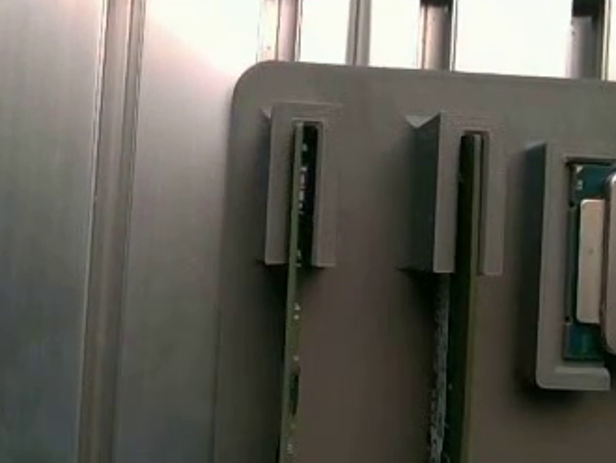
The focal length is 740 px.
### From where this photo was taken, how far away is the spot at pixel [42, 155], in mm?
183 mm.

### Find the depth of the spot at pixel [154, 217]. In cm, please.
18.3 cm.

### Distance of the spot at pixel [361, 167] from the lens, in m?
0.182 m.

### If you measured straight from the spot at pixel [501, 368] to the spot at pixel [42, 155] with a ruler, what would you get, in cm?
12.6 cm.

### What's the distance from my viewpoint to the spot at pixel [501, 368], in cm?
18.3 cm.

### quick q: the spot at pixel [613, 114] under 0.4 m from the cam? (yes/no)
Yes.

